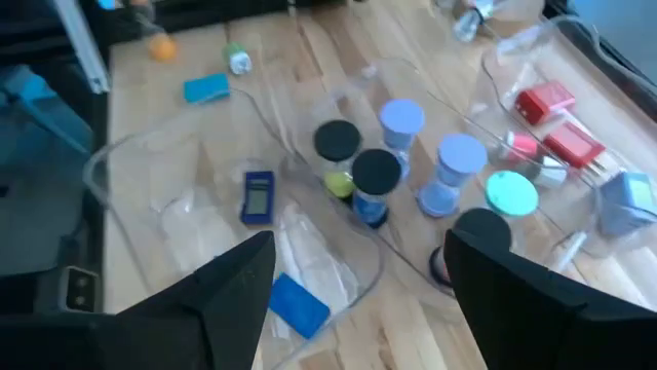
what sideways move puts the gripper in line with the teal cap?
=> 0.143m right.
